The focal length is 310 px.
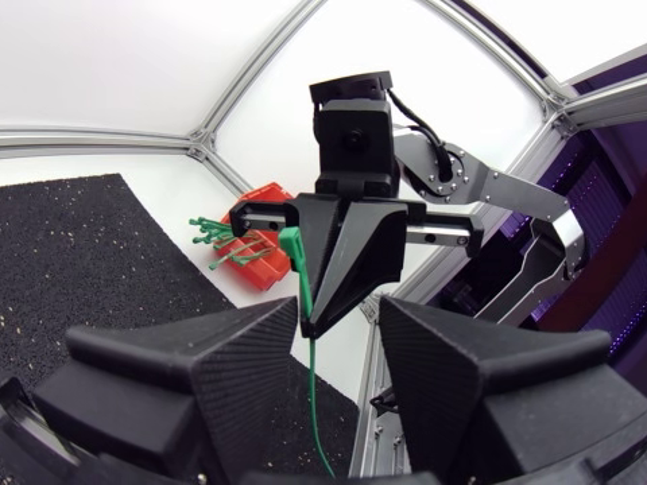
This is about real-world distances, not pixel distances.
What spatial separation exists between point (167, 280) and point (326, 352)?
308mm

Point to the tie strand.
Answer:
[312,391]

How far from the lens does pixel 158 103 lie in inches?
22.59

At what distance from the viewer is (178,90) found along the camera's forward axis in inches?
23.66

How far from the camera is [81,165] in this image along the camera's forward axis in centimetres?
41.3

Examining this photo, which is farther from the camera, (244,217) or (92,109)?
(92,109)

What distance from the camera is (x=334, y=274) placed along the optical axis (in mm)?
130

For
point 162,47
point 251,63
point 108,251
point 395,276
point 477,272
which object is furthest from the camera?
point 477,272

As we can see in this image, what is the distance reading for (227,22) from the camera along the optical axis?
0.536 metres

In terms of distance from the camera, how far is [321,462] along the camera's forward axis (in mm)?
315

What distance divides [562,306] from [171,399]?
259.2 centimetres

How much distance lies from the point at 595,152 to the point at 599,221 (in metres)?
0.635

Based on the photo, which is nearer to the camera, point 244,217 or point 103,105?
point 244,217

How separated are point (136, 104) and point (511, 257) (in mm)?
2333

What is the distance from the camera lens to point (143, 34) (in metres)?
0.389

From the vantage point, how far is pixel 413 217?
7.07 inches

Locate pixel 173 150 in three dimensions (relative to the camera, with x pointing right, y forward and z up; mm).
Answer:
(-398, 708, 235)

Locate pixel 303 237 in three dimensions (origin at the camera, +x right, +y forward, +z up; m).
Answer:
(-0.010, 0.150, 0.002)
